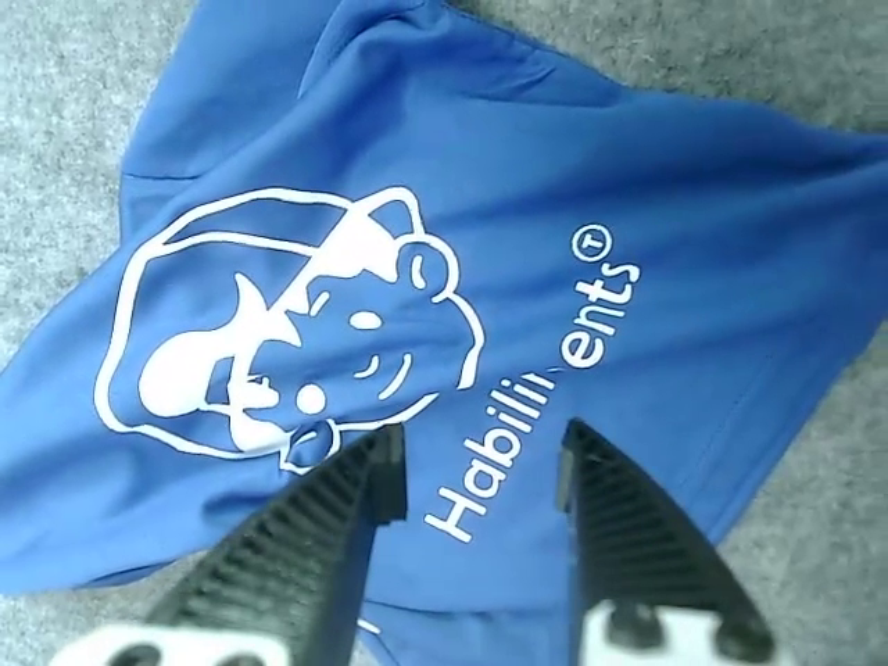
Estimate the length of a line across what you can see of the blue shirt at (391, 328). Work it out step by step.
Actual size: about 24.8 cm
Edge pixels: (93, 272), (811, 409)
Size in the image = sqrt((811 - 93)^2 + (409 - 272)^2) = 731 px
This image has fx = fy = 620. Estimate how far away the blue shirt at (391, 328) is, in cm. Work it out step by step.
Distance from the camera = focal length * actual size / size in the image = 620 * 24.8 / 731 = 21.0 cm
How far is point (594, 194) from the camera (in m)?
0.202
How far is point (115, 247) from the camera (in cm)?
23.8
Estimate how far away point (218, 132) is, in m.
0.213
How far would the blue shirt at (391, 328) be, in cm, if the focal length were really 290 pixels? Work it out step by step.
Distance from the camera = focal length * actual size / size in the image = 290 * 24.8 / 731 = 9.8 cm
